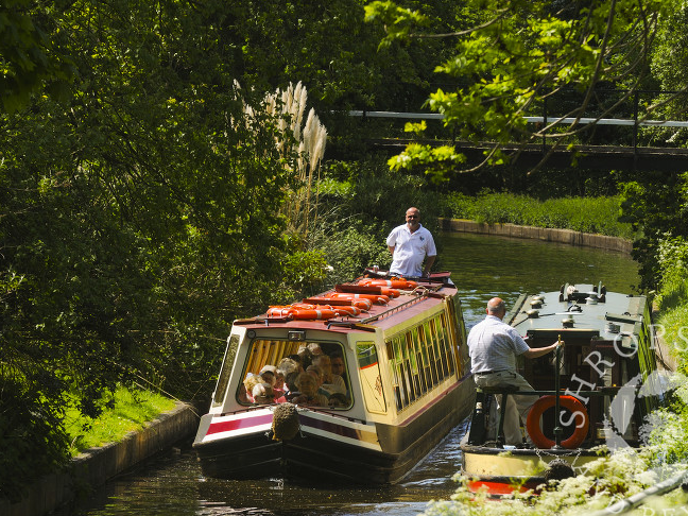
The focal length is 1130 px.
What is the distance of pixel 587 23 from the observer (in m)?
7.05

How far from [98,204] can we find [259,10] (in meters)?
7.53

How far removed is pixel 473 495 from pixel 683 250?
65.2ft

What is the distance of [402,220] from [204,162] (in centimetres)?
1612

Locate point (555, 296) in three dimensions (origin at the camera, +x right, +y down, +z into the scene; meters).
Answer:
(2.68, 0.49, 14.31)

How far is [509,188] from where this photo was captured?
56.0m

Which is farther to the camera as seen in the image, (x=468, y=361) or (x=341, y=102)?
(x=341, y=102)

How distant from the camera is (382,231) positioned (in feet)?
90.2

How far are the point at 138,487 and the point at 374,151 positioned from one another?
23.0 m

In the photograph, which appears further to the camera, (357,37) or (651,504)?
(357,37)

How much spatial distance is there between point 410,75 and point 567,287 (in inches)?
503

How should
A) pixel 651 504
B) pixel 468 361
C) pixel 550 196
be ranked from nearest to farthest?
1. pixel 651 504
2. pixel 468 361
3. pixel 550 196

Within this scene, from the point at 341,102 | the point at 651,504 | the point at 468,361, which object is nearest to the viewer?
the point at 651,504

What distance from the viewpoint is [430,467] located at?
1354 cm

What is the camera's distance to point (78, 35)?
39.2ft

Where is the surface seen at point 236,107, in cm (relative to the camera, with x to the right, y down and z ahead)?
(-124, -173, 1308)

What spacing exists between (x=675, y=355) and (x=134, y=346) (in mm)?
7577

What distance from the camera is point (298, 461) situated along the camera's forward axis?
11.8 metres

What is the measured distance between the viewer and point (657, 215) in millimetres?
26321

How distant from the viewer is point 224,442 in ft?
38.7

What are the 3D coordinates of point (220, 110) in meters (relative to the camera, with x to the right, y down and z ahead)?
(-1.43, -1.70, 13.13)

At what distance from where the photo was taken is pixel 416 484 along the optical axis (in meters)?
12.6

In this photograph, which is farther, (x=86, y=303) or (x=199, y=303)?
(x=199, y=303)
